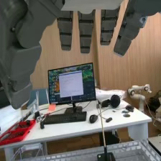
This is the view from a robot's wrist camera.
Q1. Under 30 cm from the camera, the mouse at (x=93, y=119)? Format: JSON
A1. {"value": false}

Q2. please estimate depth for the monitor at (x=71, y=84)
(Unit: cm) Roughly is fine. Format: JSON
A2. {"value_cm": 111}

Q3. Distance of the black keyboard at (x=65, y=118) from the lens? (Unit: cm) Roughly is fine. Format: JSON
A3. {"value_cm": 95}

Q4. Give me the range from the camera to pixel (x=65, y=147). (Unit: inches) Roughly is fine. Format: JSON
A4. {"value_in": 76}

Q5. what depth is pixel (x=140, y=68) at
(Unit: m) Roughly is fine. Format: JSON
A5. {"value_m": 2.65}

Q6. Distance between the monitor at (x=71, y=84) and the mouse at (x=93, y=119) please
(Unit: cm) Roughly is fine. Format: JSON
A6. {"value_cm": 41}

